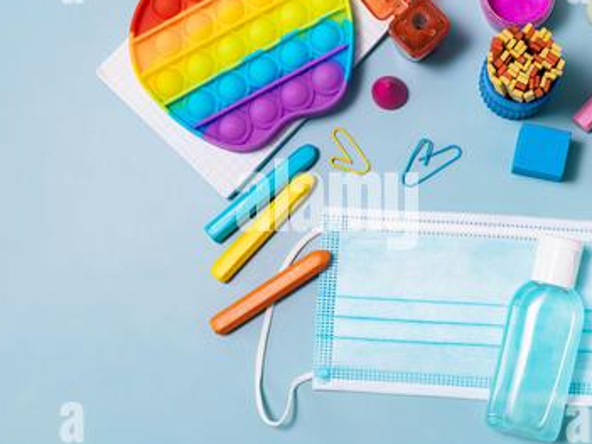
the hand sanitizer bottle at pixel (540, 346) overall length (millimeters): 108
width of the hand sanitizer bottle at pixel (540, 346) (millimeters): 40
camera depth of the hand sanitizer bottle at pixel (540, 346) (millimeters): 704
